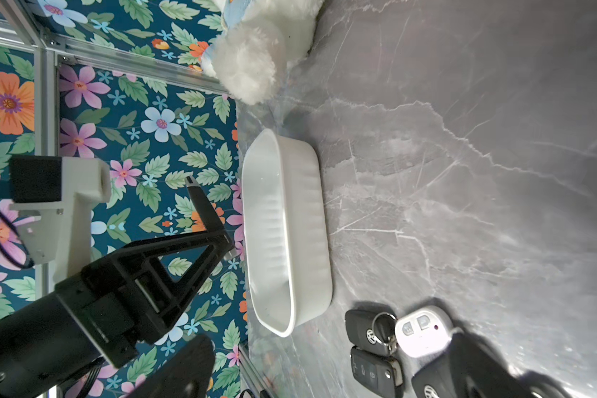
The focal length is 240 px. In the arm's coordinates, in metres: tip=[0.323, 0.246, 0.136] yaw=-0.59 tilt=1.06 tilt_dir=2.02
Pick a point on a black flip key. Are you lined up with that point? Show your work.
Black flip key: at (432, 382)
Spot straight below the gripper: (479, 289)
Error right in the picture ≈ -0.025 m
Error up in the picture ≈ -0.070 m
Picture right, in the arm's axes = (cos(yaw), sin(yaw)) = (cos(-0.59), sin(-0.59)) = (0.831, -0.556)
Picture up, in the arm's axes = (-sin(yaw), cos(yaw)) = (0.556, 0.831)
Move = error right × picture right + error up × picture up = -0.025 × (0.831, -0.556) + (-0.070) × (0.556, 0.831) = (-0.060, -0.044) m
Target = tip + move = (0.323, 0.246) + (-0.060, -0.044) = (0.263, 0.202) m
Length of the move = √((-0.060)² + (-0.044)²) = 0.074 m
Lined up (within 0.02 m)? 0.074 ≥ 0.02, so no
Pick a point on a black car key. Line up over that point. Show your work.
Black car key: at (378, 373)
Spot straight below the gripper: (479, 289)
Error right in the picture ≈ -0.080 m
Error up in the picture ≈ -0.093 m
Picture right, in the arm's axes = (cos(yaw), sin(yaw)) = (cos(-0.59), sin(-0.59)) = (0.831, -0.556)
Picture up, in the arm's axes = (-sin(yaw), cos(yaw)) = (0.556, 0.831)
Move = error right × picture right + error up × picture up = -0.080 × (0.831, -0.556) + (-0.093) × (0.556, 0.831) = (-0.118, -0.033) m
Target = tip + move = (0.323, 0.246) + (-0.118, -0.033) = (0.205, 0.213) m
Length of the move = √((-0.118)² + (-0.033)²) = 0.123 m
Lined up to begin with (within 0.02 m)? 0.123 ≥ 0.02, so no
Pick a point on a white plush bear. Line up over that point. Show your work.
White plush bear: at (266, 40)
Spot straight below the gripper: (479, 289)
Error right in the picture ≈ -0.142 m
Error up in the picture ≈ 0.200 m
Picture right, in the arm's axes = (cos(yaw), sin(yaw)) = (cos(-0.59), sin(-0.59)) = (0.831, -0.556)
Picture up, in the arm's axes = (-sin(yaw), cos(yaw)) = (0.556, 0.831)
Move = error right × picture right + error up × picture up = -0.142 × (0.831, -0.556) + 0.200 × (0.556, 0.831) = (-0.007, 0.245) m
Target = tip + move = (0.323, 0.246) + (-0.007, 0.245) = (0.316, 0.491) m
Length of the move = √((-0.007)² + 0.245²) = 0.245 m
Lined up to begin with (within 0.02 m)? 0.245 ≥ 0.02, so no
